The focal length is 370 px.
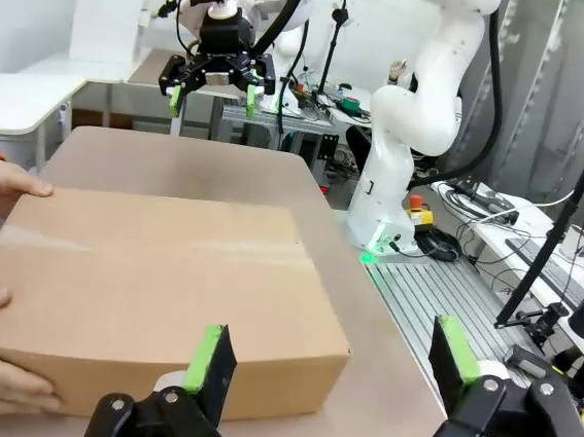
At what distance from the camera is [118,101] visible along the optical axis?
8.556 feet

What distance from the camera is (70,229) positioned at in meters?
0.340

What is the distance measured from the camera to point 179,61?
0.453 metres

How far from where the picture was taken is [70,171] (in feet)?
2.072

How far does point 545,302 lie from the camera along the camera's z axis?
2.417 feet

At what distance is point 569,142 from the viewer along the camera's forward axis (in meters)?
2.221

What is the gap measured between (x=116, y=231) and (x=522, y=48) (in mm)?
3423

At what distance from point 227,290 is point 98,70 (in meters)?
1.773

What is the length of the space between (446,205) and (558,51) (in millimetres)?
2381

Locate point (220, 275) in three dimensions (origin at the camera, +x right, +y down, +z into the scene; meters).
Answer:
(-0.070, 0.055, 0.355)

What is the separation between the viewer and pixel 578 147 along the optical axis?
2140 mm

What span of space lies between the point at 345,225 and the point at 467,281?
35.5cm

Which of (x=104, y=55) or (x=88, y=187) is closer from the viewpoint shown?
(x=88, y=187)

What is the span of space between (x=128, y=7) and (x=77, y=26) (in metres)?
0.309

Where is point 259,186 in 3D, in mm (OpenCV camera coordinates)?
(-69, -67, 769)

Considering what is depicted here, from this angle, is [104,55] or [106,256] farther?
[104,55]

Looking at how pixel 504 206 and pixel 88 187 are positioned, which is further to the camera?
pixel 504 206

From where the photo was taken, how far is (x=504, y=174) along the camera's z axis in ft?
9.287

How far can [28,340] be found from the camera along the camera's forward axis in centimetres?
22.0

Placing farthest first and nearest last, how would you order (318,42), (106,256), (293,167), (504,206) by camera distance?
1. (318,42)
2. (504,206)
3. (293,167)
4. (106,256)

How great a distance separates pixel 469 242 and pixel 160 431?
106.4cm

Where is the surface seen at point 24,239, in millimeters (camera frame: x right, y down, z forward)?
(-268, 19, 306)

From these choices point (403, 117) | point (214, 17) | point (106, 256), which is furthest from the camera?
point (403, 117)
